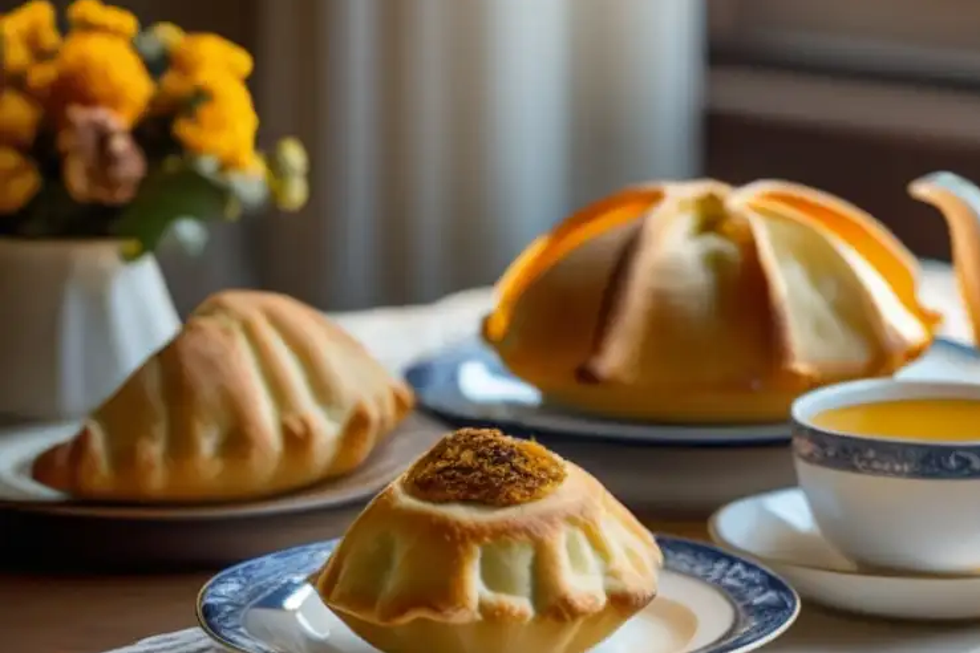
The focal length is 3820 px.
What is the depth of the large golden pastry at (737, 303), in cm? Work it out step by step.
Endpoints: (482, 320), (938, 317)
Real size ≈ 17.1 cm
Apparent size = √((938 - 482)² + (320 - 317)²) = 456 px
Distance = focal length × real size / apparent size = 3820 × 17.1 / 456 = 143.3 cm
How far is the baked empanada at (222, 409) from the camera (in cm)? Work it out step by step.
Endpoints: (32, 473), (413, 399)
Real size ≈ 13.6 cm
Apparent size = √((413 - 32)² + (473 - 399)²) = 388 px
Distance = focal length × real size / apparent size = 3820 × 13.6 / 388 = 133.9 cm
